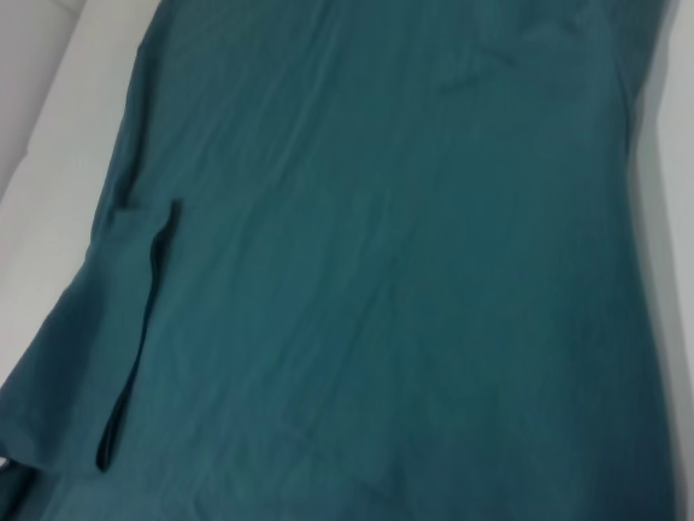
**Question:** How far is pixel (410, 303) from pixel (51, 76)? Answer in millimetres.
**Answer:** roughly 842 millimetres

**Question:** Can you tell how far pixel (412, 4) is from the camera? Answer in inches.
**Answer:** roughly 15.4 inches

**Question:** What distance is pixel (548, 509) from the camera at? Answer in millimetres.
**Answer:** roughly 220 millimetres

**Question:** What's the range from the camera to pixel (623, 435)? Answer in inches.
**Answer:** roughly 8.7 inches

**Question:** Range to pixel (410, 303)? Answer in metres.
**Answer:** roughly 0.297 metres

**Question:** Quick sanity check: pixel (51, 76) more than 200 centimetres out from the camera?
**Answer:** nope

